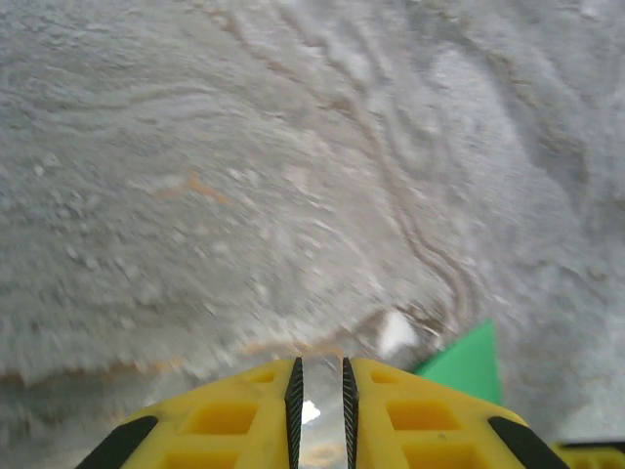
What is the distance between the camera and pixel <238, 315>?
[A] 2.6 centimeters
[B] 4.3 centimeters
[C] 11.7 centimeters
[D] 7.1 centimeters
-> [C]
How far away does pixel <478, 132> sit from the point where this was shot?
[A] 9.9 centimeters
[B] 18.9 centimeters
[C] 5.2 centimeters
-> [B]
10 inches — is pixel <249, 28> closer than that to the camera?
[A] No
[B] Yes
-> [B]
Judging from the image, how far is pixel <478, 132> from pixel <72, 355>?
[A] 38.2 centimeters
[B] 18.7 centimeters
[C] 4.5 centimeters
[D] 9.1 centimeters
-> [B]
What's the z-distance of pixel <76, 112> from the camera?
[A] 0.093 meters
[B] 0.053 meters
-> [A]
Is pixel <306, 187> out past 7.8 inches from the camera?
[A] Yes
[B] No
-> [B]
